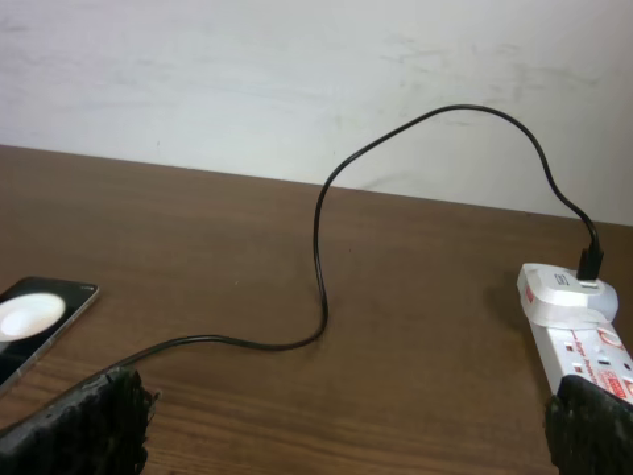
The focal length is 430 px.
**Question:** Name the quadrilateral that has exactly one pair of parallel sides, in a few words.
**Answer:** A trapezium (trapezoid in American English)

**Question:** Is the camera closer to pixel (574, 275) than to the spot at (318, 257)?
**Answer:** yes

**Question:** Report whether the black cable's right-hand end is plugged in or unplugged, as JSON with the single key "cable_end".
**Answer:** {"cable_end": "plugged in"}

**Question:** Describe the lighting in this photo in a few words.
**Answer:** Soft and slightly dim

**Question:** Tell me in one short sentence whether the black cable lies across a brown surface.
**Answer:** Yes, the black cable runs across a brown wooden-looking surface.

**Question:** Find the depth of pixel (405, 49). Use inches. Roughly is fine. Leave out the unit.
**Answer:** 21

